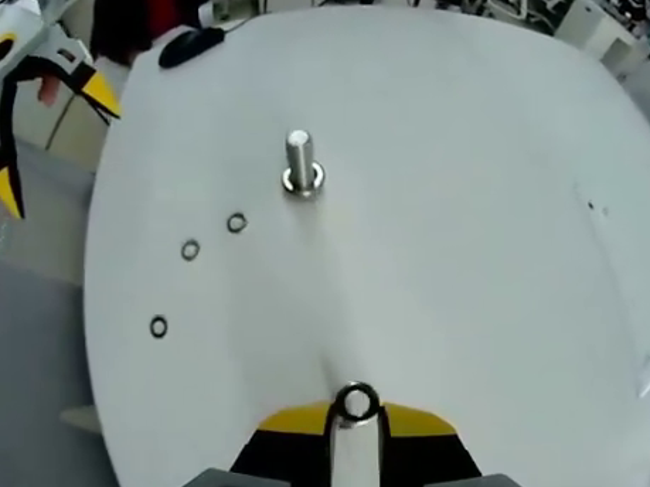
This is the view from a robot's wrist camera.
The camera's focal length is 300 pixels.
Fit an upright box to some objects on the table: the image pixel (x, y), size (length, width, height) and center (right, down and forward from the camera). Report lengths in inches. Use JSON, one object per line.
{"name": "silver metal bolt", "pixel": [303, 177], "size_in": [1.4, 1.1, 2.7], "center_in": [-0.7, -2.4, 9.3]}

